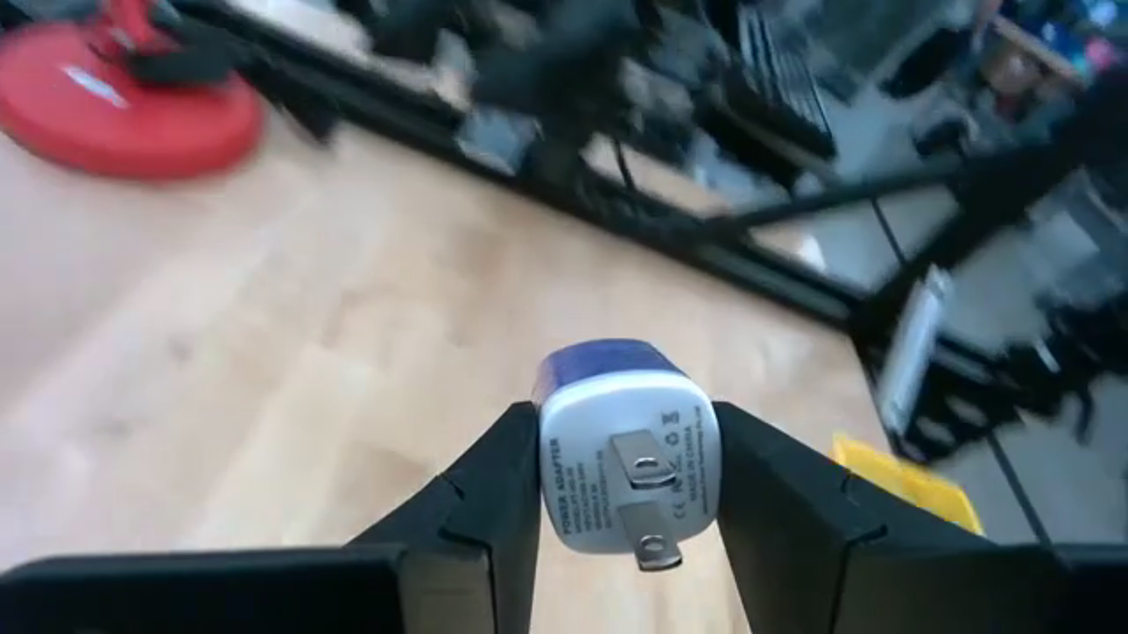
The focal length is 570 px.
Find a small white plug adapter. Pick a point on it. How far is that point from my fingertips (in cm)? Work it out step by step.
Where the fingertips would meet: at (621, 422), depth ≈ 11.0 cm
Small white plug adapter: at (626, 457), depth ≈ 8.6 cm
Ahead = object depth - fingertip depth = 8.6 - 11.0 = -2.4 cm
Right of the fingertips ≈ -0.1 cm
Down from the fingertips ≈ 0.1 cm
Distance = sqrt(ahead^2 + right^2 + down^2) = sqrt((-2.4)^2 + (-0.1)^2 + 0.1^2) = 2.4 cm
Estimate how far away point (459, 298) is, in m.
0.404
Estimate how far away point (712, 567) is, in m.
0.345
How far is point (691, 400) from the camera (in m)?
0.089
